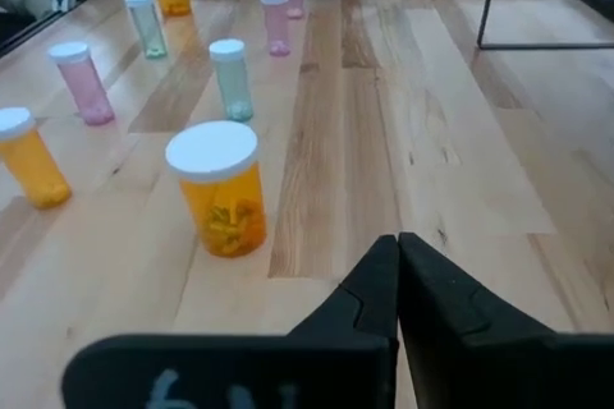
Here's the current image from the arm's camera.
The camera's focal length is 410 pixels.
Should a rope on the white cap @ (x=209, y=151) be pulled leftwards to centre it in the frame?
no
Would you disagree or agree with calling it a mistake to say the white cap @ (x=209, y=151) is right of the gripper from the camera's view?
agree
After applying np.flipud to the image, which would appear lower, the small pink bottle @ (x=69, y=53) or the small orange bottle @ (x=4, y=127)?
the small pink bottle
